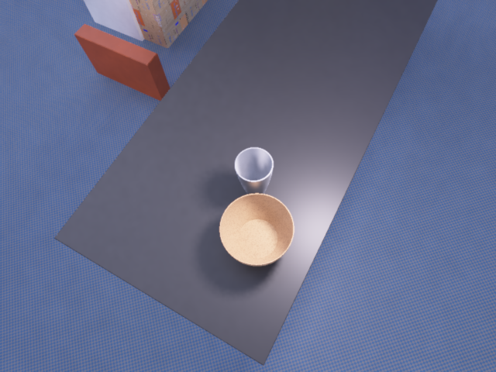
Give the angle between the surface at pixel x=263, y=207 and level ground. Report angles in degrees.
65 degrees

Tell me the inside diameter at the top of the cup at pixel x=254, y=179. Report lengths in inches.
3.7 inches

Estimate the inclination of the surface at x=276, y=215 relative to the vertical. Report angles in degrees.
28 degrees

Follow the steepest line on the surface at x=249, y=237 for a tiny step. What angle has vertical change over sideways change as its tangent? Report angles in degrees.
0 degrees

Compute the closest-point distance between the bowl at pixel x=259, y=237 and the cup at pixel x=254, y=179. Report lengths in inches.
0.6 inches

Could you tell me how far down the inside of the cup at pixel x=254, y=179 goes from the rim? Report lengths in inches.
5.7 inches

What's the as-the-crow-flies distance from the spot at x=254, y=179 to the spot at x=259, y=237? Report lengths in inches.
6.9 inches

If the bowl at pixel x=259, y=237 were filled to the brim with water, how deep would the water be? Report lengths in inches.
3.7 inches

